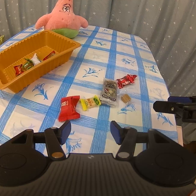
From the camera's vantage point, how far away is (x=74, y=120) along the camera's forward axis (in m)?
0.25

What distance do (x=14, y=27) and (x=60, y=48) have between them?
2.807ft

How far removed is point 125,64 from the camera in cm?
40.7

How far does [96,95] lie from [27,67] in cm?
24.0

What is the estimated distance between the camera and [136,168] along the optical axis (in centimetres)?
4.9

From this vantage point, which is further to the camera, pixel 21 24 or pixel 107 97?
pixel 21 24

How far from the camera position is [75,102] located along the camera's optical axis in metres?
0.26

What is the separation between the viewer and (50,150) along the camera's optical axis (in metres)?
0.06

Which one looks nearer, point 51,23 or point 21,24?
point 51,23

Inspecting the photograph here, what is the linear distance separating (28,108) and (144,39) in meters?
0.83

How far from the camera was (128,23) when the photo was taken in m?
0.65

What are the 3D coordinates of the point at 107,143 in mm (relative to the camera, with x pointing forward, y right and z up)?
(225, 20, -97)

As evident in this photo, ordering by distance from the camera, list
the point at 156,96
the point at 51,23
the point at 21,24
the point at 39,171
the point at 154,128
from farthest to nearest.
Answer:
the point at 21,24, the point at 51,23, the point at 156,96, the point at 154,128, the point at 39,171

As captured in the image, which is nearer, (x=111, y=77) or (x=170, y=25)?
(x=111, y=77)

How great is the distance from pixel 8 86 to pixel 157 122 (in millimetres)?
389

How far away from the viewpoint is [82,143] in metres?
0.22

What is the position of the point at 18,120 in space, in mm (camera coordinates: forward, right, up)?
(215, -189, -55)

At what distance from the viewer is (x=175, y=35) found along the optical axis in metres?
0.63

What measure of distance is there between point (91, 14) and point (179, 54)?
763mm

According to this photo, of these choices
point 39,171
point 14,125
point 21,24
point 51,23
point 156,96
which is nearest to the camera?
point 39,171

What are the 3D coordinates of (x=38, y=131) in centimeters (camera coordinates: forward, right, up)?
(21.4, -12.8, -7.4)

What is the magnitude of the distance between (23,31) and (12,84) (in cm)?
56.4

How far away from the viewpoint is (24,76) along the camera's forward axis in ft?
0.78
